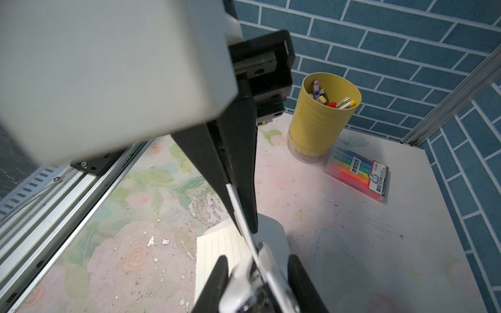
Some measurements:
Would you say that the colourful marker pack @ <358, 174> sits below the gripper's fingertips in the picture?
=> No.
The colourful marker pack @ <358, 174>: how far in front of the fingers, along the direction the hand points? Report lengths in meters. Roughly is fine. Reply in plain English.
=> The along-axis distance from the fingertips to the colourful marker pack @ <358, 174> works out to 0.32m.
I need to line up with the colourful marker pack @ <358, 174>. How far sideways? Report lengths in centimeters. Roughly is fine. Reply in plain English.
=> The lateral move that lines the hand up with the colourful marker pack @ <358, 174> is 26cm to the right.
